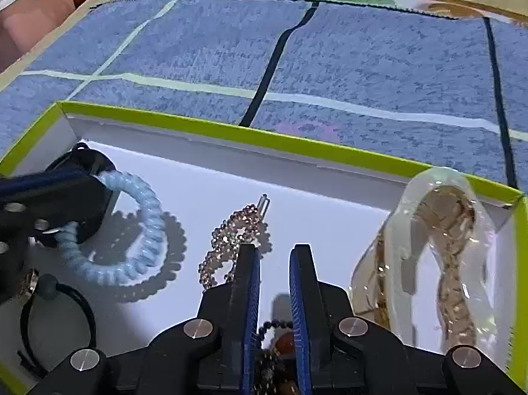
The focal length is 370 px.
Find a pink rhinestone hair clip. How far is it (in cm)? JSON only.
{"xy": [228, 236], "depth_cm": 16.3}
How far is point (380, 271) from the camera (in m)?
0.125
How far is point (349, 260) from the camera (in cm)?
15.5
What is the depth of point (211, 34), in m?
0.298
